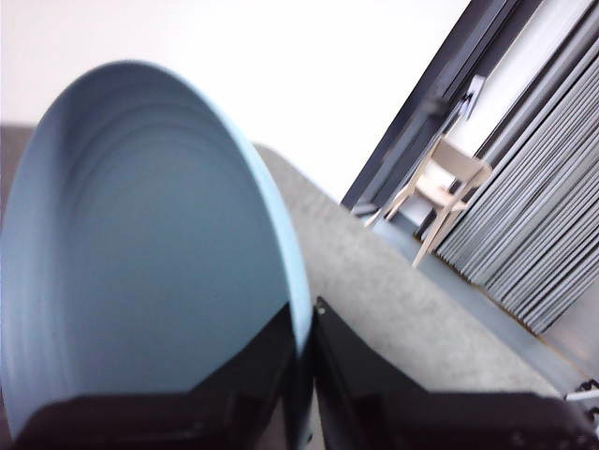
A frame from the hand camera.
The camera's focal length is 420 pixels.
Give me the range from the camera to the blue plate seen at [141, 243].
Roughly 19.9 cm.
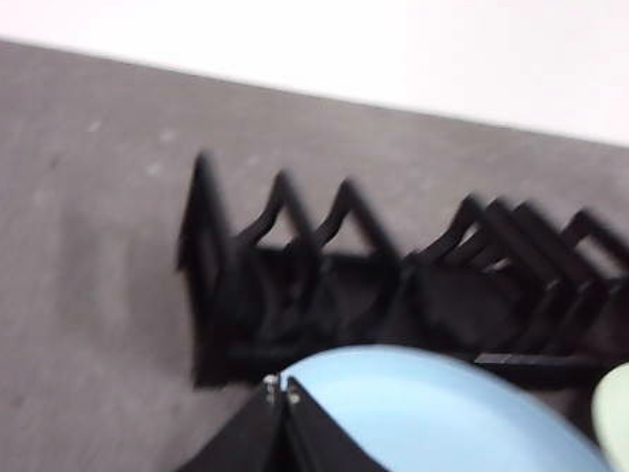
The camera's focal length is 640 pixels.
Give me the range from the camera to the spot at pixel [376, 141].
Roughly 73.7 cm.
